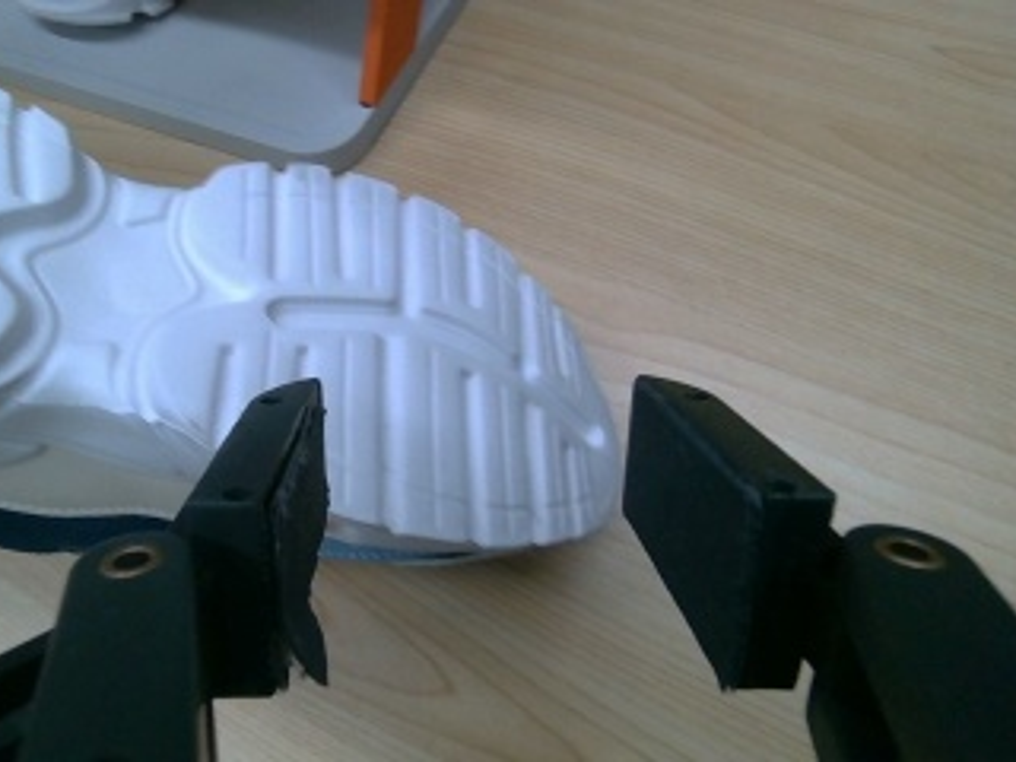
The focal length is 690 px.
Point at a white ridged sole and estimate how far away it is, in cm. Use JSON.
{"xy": [26, 322], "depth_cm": 13.7}
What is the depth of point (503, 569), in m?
0.198
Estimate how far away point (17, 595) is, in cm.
21.0
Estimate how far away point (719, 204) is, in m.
0.245
